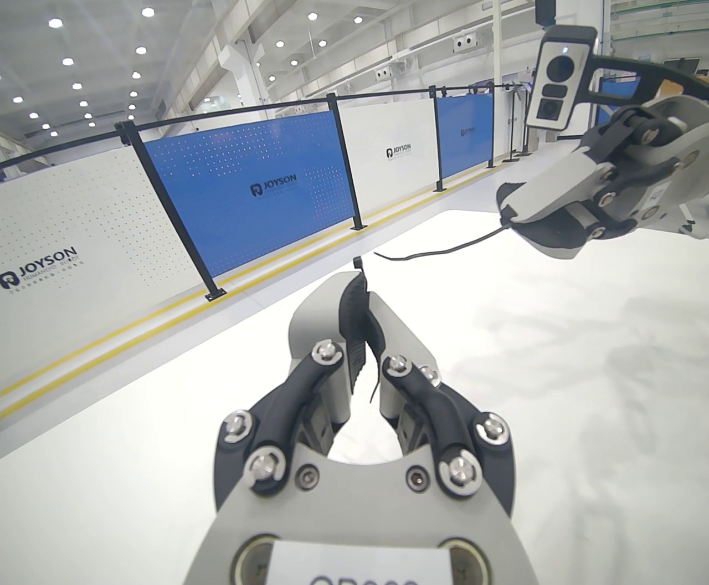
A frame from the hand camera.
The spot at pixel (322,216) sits 2.40 m from the camera.
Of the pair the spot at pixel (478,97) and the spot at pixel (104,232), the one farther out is the spot at pixel (478,97).
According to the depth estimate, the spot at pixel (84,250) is 1.41 m from the camera.
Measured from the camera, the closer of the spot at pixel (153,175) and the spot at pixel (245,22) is the spot at pixel (153,175).
